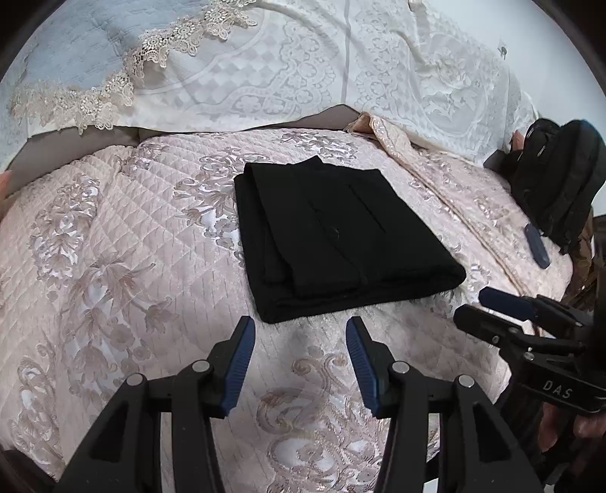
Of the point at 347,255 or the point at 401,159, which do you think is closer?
the point at 347,255

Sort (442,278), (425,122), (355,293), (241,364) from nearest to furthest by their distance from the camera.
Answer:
1. (241,364)
2. (355,293)
3. (442,278)
4. (425,122)

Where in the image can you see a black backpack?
(557, 178)

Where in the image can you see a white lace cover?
(303,65)

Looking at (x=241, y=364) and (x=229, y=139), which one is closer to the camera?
(x=241, y=364)

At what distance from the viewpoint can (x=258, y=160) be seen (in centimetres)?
33.6

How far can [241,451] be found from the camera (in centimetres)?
10.7

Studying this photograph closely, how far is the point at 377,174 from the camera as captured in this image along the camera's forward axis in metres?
0.32

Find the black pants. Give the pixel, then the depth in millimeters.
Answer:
[341, 239], 206 millimeters

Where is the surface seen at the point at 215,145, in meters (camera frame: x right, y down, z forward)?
(-0.151, -0.210, 0.365)

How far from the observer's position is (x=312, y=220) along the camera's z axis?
0.709 feet

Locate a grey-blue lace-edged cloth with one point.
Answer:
[64,57]

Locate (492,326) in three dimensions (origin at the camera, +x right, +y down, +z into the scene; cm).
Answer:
(12.0, 4.1, 10.4)

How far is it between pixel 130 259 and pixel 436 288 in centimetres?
30.9

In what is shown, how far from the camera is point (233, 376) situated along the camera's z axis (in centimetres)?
7.9

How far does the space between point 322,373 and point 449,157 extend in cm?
74.9

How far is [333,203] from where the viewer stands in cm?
24.5

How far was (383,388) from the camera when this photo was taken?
0.227ft

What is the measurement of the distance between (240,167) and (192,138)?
174mm

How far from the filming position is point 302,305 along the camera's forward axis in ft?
0.59

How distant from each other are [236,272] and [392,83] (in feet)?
1.93
